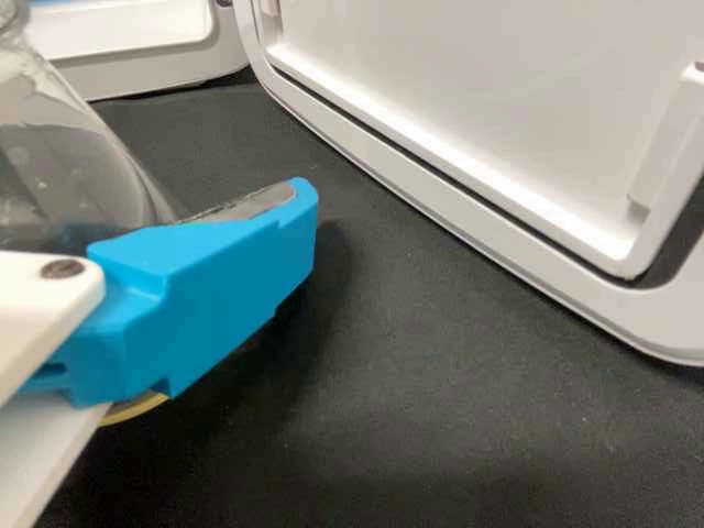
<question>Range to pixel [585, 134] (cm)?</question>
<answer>12.7</answer>
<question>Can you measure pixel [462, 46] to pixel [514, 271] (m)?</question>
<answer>0.075</answer>
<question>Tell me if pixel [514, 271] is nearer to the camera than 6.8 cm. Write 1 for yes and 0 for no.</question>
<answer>0</answer>
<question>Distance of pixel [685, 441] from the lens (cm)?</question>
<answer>13.2</answer>
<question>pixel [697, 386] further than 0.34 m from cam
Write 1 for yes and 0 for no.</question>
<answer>0</answer>
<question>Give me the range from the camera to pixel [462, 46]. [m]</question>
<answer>0.148</answer>
